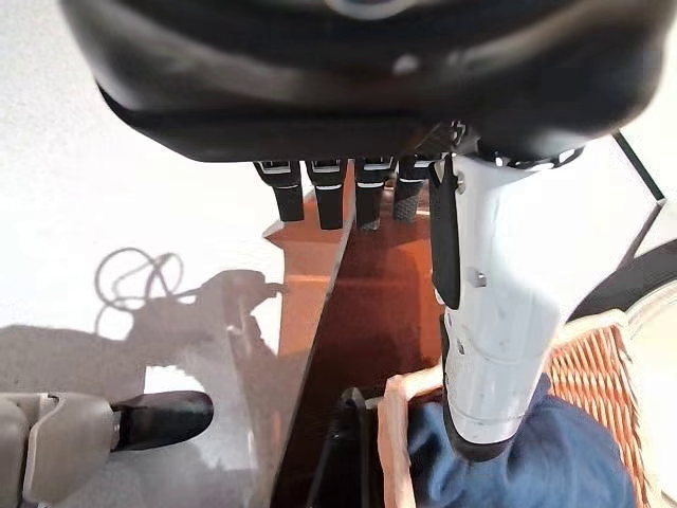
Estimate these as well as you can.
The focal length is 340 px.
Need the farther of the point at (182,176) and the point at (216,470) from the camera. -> The point at (182,176) is further.
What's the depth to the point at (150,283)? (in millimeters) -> Approximately 467 mm.
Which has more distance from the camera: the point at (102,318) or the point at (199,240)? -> The point at (199,240), by depth.
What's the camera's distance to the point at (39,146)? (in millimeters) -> Around 455 mm.
